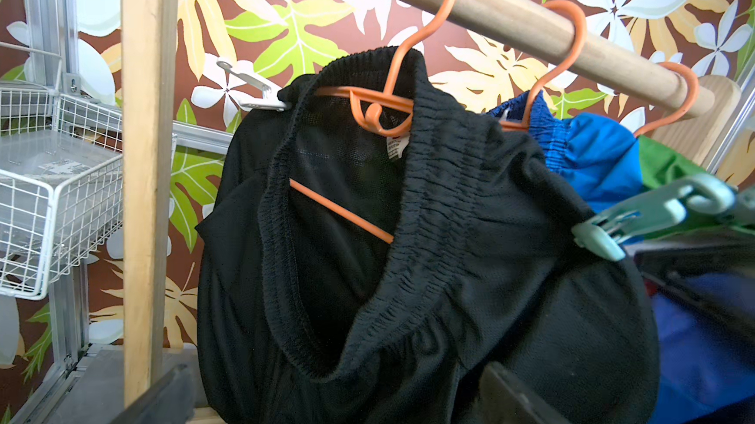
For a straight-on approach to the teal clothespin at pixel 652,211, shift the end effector 0.128 m right and 0.037 m up.
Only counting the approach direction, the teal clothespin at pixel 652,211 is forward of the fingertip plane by 0.044 m.
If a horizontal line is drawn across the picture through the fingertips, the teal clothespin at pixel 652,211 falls above it.
